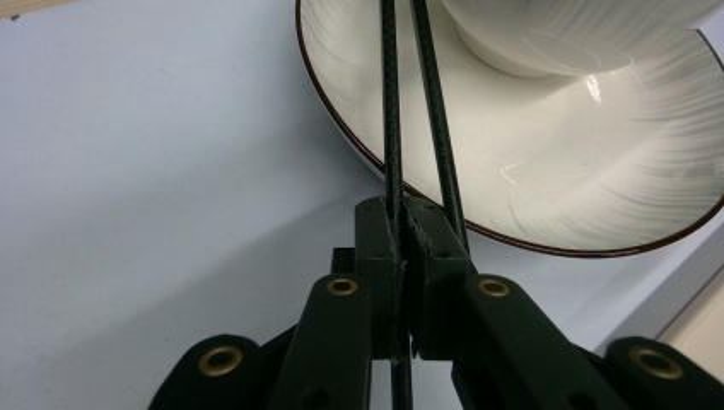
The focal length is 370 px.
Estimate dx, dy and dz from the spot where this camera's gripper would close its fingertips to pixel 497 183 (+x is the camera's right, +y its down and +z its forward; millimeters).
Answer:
(44, -16, 32)

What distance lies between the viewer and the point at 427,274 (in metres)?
0.073

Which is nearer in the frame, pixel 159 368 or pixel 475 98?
pixel 159 368

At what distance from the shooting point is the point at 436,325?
7.5cm

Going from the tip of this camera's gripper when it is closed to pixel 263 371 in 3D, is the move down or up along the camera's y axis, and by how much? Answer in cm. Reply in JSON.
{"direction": "down", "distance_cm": 1.8}

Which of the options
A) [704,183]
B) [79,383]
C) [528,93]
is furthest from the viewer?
[528,93]

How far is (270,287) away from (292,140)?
0.193ft

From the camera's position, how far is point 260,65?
0.161m

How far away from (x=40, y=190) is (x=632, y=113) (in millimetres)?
242

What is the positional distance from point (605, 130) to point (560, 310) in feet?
0.279

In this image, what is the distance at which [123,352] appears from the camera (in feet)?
0.363

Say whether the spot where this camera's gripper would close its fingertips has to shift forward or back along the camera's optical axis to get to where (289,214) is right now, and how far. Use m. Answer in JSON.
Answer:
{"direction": "forward", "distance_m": 0.023}

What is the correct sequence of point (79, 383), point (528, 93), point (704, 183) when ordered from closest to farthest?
1. point (79, 383)
2. point (704, 183)
3. point (528, 93)

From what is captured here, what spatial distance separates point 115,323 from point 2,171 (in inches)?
2.71

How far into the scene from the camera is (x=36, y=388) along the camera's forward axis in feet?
0.342

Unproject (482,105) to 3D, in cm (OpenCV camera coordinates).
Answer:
(5.3, -4.4, 16.3)

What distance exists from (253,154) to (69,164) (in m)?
0.064

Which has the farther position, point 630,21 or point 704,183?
point 704,183

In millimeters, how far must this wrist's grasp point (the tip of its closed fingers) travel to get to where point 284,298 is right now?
44

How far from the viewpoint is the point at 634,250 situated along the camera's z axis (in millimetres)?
114

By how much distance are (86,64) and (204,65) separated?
4.5 cm

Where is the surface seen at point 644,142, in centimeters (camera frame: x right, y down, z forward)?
(12.4, -2.8, 16.1)

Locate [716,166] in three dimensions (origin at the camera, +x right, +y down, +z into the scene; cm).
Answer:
(13.4, -1.5, 14.0)

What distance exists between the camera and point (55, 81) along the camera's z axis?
14.3cm

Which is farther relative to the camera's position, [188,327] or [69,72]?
[69,72]

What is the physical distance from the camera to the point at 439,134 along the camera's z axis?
0.317 feet

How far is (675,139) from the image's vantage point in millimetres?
157
